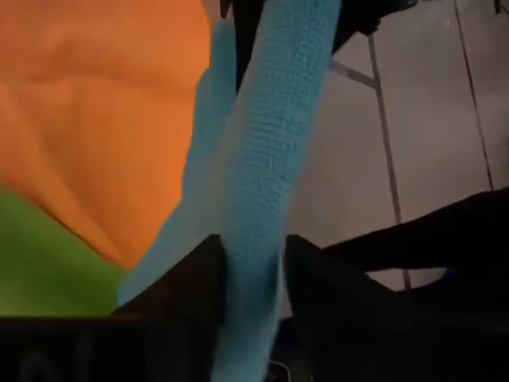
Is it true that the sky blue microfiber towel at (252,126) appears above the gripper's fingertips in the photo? yes
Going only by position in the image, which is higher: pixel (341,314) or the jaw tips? the jaw tips
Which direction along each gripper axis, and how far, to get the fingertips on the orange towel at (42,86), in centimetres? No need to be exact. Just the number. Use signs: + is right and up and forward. (-14, +5, +15)
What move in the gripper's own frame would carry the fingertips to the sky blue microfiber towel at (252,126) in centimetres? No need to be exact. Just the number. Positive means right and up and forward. (+0, +4, +1)
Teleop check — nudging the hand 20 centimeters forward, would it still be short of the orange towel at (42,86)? no
